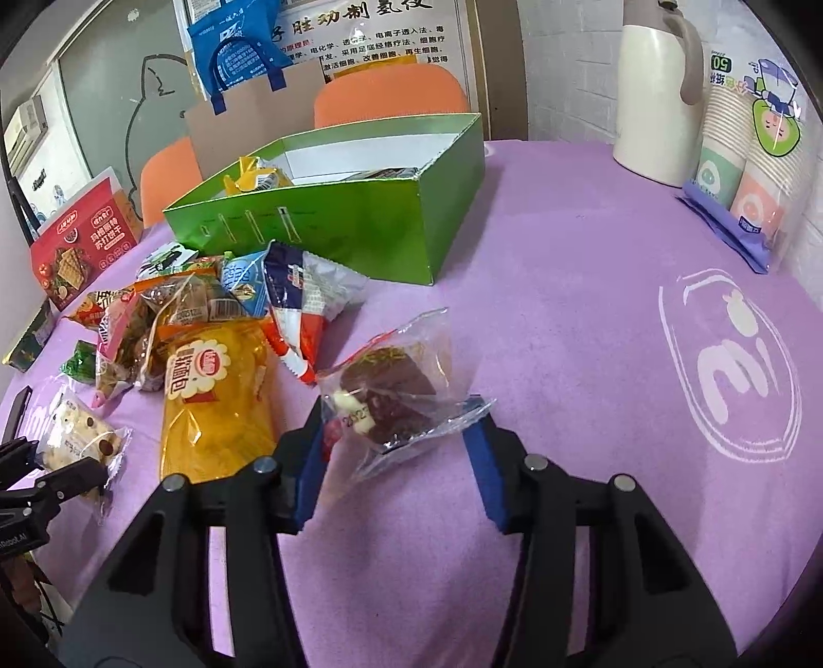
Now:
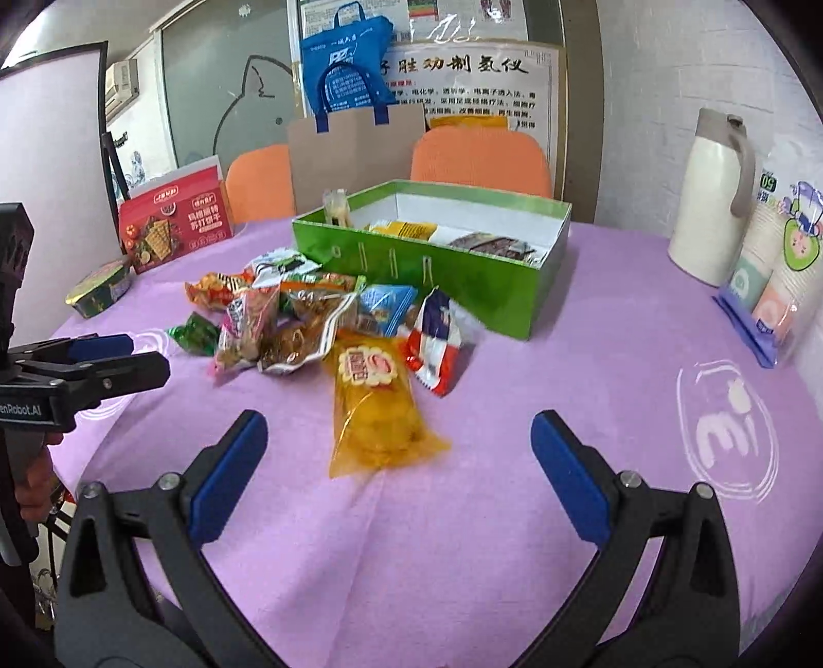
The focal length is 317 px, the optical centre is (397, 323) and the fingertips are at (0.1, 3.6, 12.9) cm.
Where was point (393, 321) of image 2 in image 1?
[261, 296]
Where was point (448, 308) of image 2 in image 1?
[302, 264]
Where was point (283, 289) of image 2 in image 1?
[138, 291]
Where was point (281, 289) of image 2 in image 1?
[137, 291]
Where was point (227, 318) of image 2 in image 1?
[99, 340]
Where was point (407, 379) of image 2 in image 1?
[253, 375]
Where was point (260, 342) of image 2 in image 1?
[121, 360]
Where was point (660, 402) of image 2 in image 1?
[639, 337]
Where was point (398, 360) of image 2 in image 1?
[242, 350]
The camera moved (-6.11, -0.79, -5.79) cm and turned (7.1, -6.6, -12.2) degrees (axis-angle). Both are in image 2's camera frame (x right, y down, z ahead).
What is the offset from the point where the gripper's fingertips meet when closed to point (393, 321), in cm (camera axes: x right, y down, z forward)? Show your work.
In image 1: (261, 296)
Lens distortion: too large to triangulate
Estimated depth ≈ 26.4 cm
Right of the camera = (x − centre x) × depth ÷ focal length = (393 − 397) × 26.4 ÷ 317 = -0.3 cm
Down from the camera = (y − centre y) × depth ÷ focal length = (321 − 323) × 26.4 ÷ 317 = -0.2 cm
Offset = (right, down, depth) − fingertips = (-0.3, -0.2, 26.4) − (0.1, 3.6, 12.9) = (-0.4, -3.8, 13.5) cm
Between the fingers? no
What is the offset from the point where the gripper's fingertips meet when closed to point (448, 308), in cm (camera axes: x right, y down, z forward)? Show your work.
In image 1: (302, 264)
Lens distortion: small
Corrected for the turn = (302, 264) rotated by (-7.1, 6.6, 12.2) degrees = (352, 291)
Parallax in x = 352 − 448 = -96 px
Pixels from centre = 352 − 397 = -45 px
Depth = (focal length × move right − pixels from centre × move ahead) ÷ parallax = (317 × (-6.11) − (-45) × (-5.79)) ÷ (-96) = (-1936.87 − 260.55) ÷ (-96) = -2197.42 ÷ (-96) = 22.9 cm
Right of the camera = (x − centre x) × depth ÷ focal length = (448 − 397) × 22.9 ÷ 317 = 3.7 cm
Down from the camera = (y − centre y) × depth ÷ focal length = (308 − 323) × 22.9 ÷ 317 = -1.1 cm
Offset = (right, down, depth) − fingertips = (3.7, -1.1, 22.9) − (0.1, 3.6, 12.9) = (3.6, -4.7, 10.0) cm
Between the fingers? no
